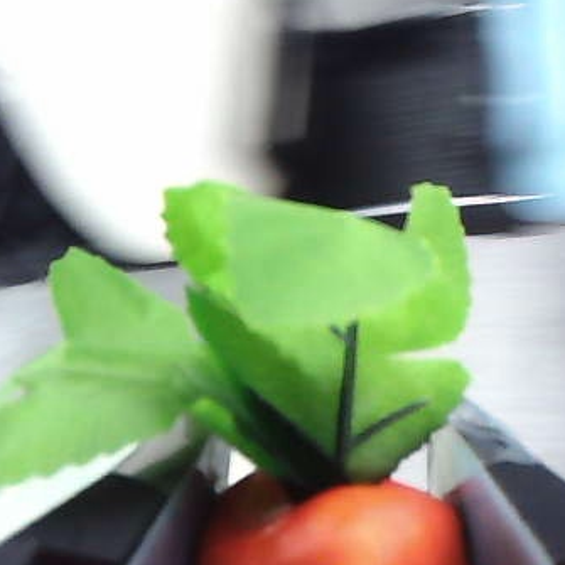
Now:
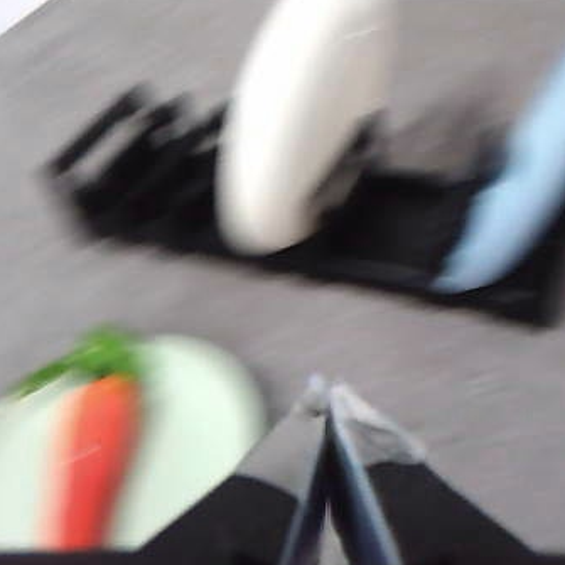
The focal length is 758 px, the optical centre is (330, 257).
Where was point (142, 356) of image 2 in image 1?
hidden
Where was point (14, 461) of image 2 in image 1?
out of view
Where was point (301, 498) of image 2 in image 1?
on the gripper
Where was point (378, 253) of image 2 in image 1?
[383, 175]
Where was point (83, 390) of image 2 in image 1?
out of view
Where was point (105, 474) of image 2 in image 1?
out of view
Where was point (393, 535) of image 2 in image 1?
on the gripper
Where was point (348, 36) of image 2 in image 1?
out of view
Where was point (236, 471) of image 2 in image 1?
on the gripper
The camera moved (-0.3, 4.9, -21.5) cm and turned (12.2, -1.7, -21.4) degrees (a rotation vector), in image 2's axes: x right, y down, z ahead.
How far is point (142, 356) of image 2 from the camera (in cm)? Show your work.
Same point in image 1: hidden, so can't triangulate
Estimated depth ≈ 51.2 cm
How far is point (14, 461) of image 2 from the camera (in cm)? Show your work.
Same point in image 1: out of view, so can't triangulate
Estimated depth ≈ 49.3 cm
